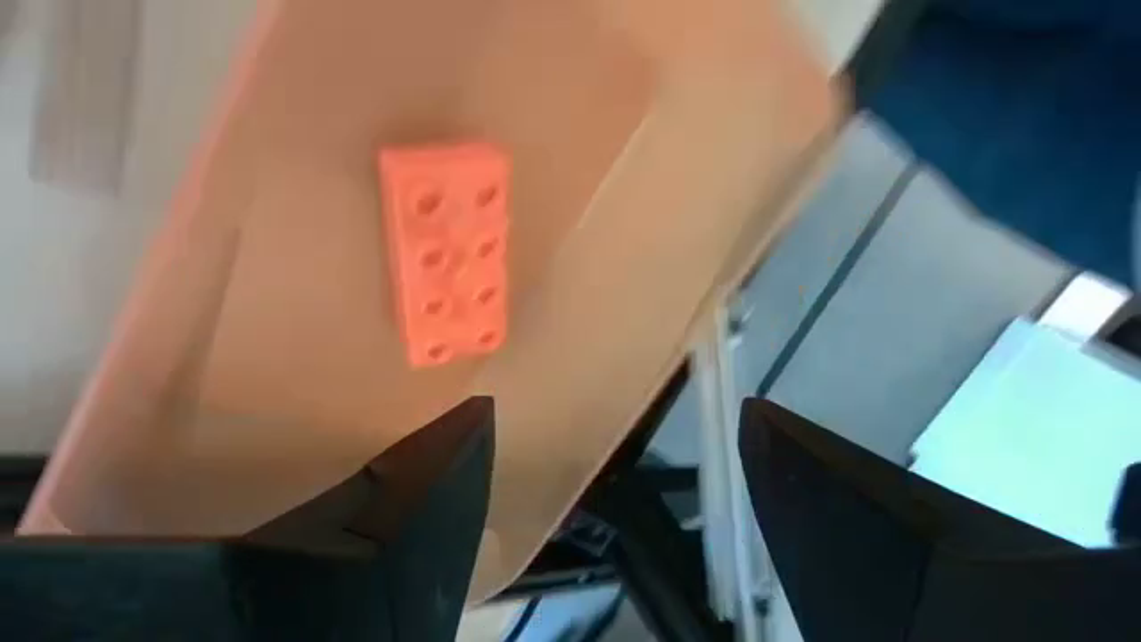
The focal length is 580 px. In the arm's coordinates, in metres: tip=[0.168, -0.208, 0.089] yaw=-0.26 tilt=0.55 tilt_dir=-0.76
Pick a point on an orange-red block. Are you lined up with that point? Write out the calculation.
Orange-red block: pixel (444, 254)
Where the gripper would land: (469, 242)
Offset right in the image ~ -0.007 m
Offset up in the image ~ -0.003 m
Image right, in the arm's axes = (cos(yaw), sin(yaw)) = (cos(-0.26), sin(-0.26)) = (0.966, -0.257)
Image up, in the arm's axes = (-sin(yaw), cos(yaw)) = (0.257, 0.966)
Move = offset right * image right + offset up * image up = -0.007 * (0.966, -0.257) + (-0.003) * (0.257, 0.966) = (-0.008, -0.001) m
New position = tip + move = (0.168, -0.208) + (-0.008, -0.001) = (0.160, -0.209) m
Distance to move = sqrt((-0.008)**2 + (-0.001)**2) = 0.008 m
Lined up (within 0.02 m)? 0.008 < 0.02, so yes
